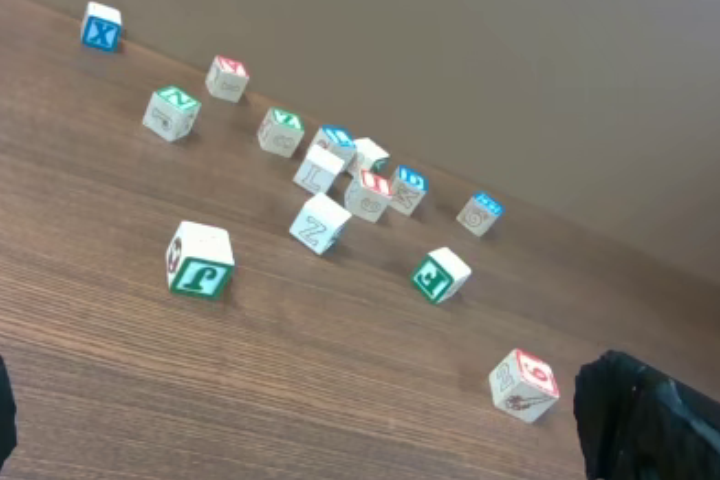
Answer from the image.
Rotate the picture 270 degrees clockwise. Does the small wooden cube at pixel (526, 392) end up below or above the red-faced cube at pixel (367, 193)?
above
Knock the small wooden cube at pixel (526, 392) into the red-faced cube at pixel (367, 193): which way does the red-faced cube at pixel (367, 193) go on camera, right or left?
left
If you spun the picture half a turn, which of the red-faced cube at pixel (367, 193) or the small wooden cube at pixel (526, 392) would sit lower in the frame?
the red-faced cube
